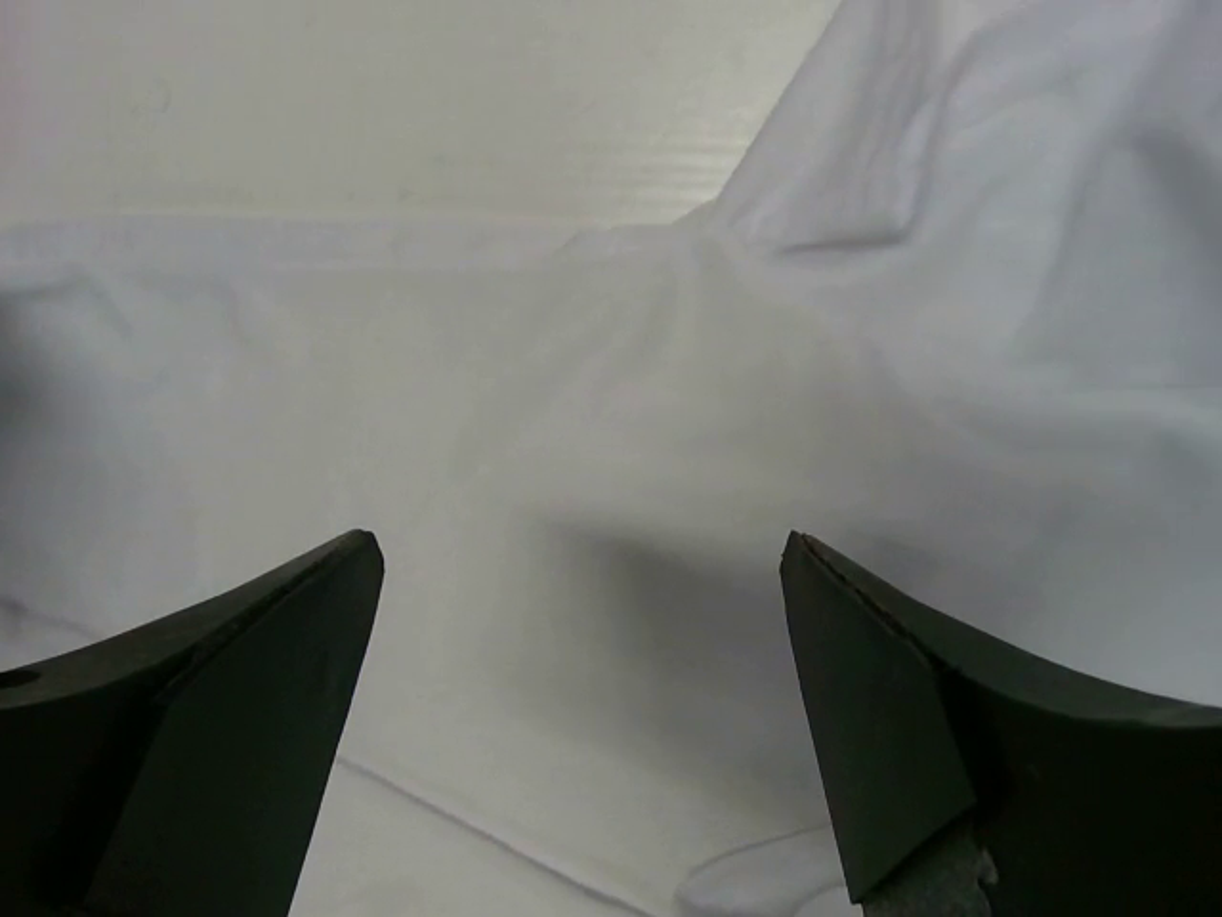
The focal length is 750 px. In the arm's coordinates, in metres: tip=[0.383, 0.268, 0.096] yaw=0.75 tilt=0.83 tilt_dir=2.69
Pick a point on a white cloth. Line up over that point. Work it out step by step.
White cloth: at (927, 344)
Going straight down, the gripper lands at: (689, 493)
Gap right in the image ≈ 0.063 m
Gap up in the image ≈ 0.044 m
Image right, in the arm's axes = (cos(yaw), sin(yaw)) = (cos(0.75), sin(0.75)) = (0.732, 0.682)
Image up, in the arm's axes = (-sin(yaw), cos(yaw)) = (-0.682, 0.732)
Move = gap right × image right + gap up × image up = 0.063 × (0.732, 0.682) + 0.044 × (-0.682, 0.732) = (0.016, 0.075) m
Target = tip + move = (0.383, 0.268) + (0.016, 0.075) = (0.399, 0.343) m
Distance to move = √(0.016² + 0.075²) = 0.077 m
Lined up before moving (within 0.02 m)? 0.077 ≥ 0.02, so no
